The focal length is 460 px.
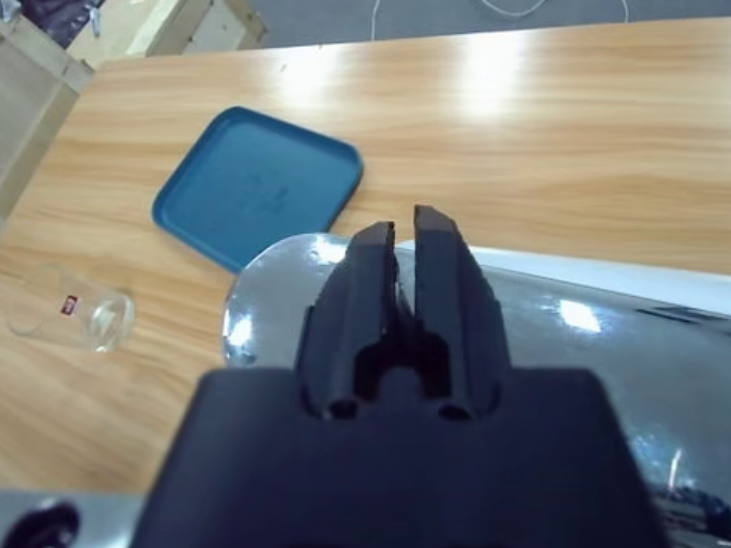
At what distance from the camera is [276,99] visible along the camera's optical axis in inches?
20.22

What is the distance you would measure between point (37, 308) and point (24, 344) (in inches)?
1.61

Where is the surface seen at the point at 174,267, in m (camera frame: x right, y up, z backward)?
(-0.194, 0.007, -0.484)

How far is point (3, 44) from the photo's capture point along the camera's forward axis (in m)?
0.971

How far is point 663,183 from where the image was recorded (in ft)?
1.028

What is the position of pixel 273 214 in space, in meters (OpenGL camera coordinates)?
(-0.089, 0.058, -0.454)

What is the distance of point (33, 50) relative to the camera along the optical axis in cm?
102.2

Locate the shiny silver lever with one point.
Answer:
[544,341]

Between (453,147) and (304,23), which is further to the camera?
(304,23)

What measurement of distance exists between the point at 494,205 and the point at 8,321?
56.3cm

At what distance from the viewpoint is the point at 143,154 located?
0.576m

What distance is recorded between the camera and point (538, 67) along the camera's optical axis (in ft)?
1.286

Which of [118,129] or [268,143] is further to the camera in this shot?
[118,129]

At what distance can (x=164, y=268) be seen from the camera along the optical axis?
0.489m

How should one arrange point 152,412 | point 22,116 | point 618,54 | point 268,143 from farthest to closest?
point 22,116, point 268,143, point 152,412, point 618,54

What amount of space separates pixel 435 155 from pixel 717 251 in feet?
0.739

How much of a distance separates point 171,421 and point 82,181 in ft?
1.190

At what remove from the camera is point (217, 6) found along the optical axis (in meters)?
1.360
